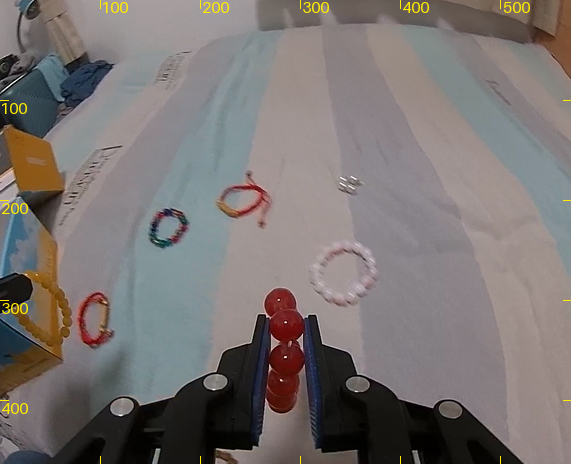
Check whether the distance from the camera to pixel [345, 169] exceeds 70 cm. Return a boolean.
false
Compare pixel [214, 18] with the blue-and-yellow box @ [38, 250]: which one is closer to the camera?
the blue-and-yellow box @ [38, 250]
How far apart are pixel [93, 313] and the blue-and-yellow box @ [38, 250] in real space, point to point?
around 15.0 cm
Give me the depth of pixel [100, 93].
around 91.2 cm
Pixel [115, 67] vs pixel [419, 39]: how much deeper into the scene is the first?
around 20.3 cm
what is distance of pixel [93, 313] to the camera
around 31.2 cm
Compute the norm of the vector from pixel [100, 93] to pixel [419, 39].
around 116.5 cm
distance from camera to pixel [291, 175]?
around 43.3 cm
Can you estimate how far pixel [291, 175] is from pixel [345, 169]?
around 7.8 cm
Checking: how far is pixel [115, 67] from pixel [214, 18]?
around 46.1 cm
